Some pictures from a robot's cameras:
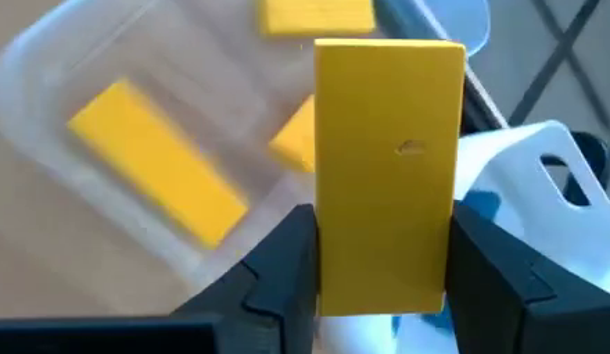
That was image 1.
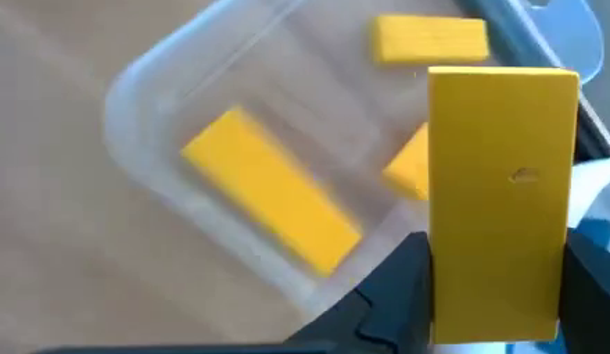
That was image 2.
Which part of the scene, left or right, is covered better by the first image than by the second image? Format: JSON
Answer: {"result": "right"}
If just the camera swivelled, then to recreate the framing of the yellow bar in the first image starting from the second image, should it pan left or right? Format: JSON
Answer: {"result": "right"}
